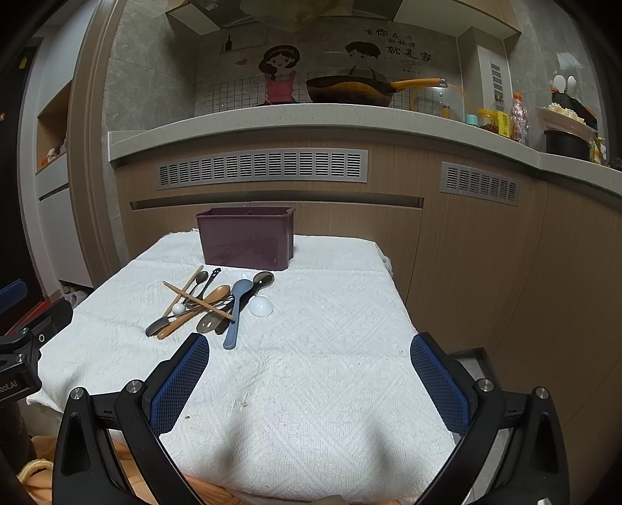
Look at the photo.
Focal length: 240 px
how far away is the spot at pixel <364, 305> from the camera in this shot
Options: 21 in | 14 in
14 in
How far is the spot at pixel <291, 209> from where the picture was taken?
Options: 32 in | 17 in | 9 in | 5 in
17 in
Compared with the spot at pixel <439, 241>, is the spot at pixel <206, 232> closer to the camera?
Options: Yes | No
Yes
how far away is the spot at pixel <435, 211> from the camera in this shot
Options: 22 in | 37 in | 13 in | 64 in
22 in
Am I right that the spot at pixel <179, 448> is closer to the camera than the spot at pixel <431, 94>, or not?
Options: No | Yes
Yes
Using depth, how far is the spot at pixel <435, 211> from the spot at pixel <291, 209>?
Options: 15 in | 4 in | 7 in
15 in
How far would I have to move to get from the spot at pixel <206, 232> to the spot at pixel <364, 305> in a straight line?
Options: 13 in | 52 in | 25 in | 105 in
13 in
